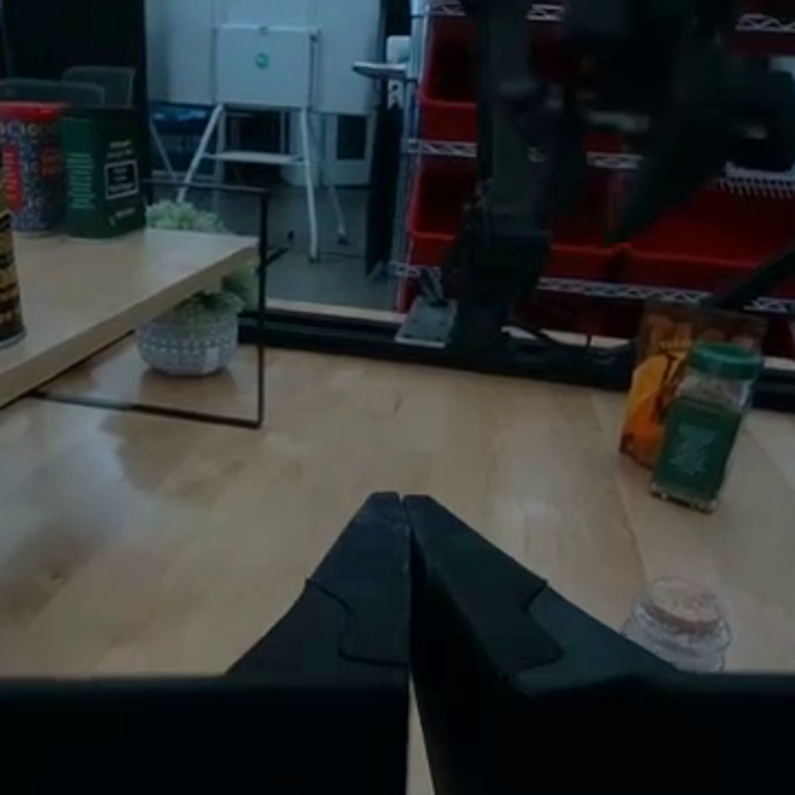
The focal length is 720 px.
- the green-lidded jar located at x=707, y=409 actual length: 11.0 cm.
